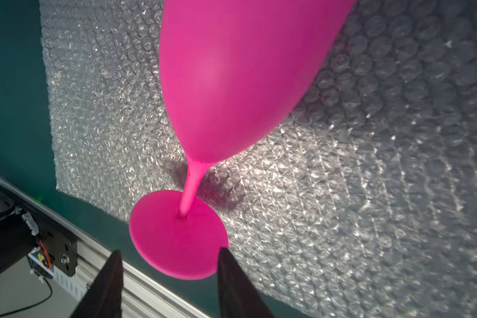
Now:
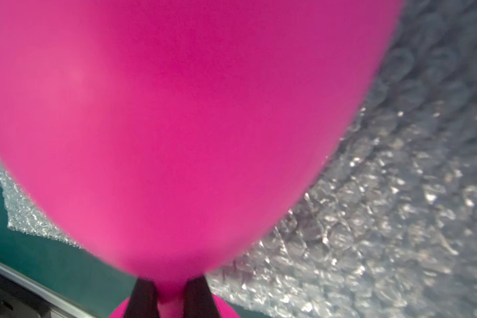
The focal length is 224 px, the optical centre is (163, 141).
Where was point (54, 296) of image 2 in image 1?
[80, 232]
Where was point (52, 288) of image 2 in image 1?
[80, 227]
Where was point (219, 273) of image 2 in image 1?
hidden
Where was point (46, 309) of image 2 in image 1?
[74, 239]
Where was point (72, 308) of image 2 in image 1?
[91, 241]
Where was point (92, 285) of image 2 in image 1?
[105, 227]
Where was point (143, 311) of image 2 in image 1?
on the gripper
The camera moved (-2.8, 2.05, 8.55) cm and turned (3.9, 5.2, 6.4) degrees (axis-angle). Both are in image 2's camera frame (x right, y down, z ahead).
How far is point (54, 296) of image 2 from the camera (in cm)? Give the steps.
In image 1: (80, 232)
Lens distortion: small, but non-square pixels can throw off triangulation
Depth by eye ≈ 19.7 cm
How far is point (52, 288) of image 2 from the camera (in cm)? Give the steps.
In image 1: (80, 227)
Lens distortion: small, but non-square pixels can throw off triangulation
Depth by eye ≈ 19.5 cm
